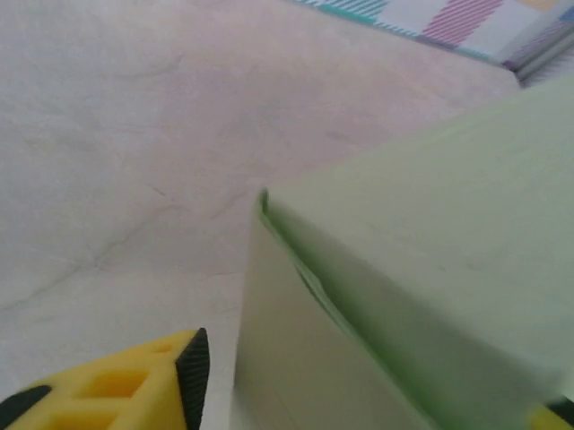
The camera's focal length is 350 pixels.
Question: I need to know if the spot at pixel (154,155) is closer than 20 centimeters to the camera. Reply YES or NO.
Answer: NO

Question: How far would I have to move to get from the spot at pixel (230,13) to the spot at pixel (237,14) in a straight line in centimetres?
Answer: 0.8 centimeters

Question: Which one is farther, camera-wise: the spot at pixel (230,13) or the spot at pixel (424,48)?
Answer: the spot at pixel (424,48)

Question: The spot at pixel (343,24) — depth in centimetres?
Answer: 44.8 centimeters

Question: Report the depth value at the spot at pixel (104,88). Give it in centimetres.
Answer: 27.8 centimeters

